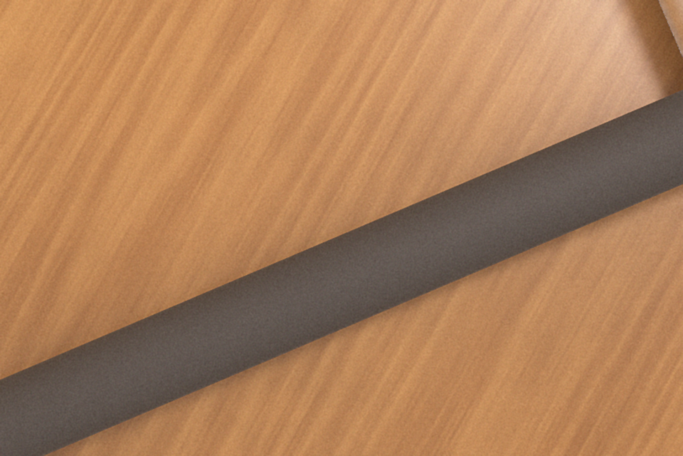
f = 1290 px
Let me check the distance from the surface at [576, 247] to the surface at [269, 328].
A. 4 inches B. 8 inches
A
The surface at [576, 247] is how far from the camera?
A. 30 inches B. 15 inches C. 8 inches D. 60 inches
B
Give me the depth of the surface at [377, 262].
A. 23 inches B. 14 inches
B
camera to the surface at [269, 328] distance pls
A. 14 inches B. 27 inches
A
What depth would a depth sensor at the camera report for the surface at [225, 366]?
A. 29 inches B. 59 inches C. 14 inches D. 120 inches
C
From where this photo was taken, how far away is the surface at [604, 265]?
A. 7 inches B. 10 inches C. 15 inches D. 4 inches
C
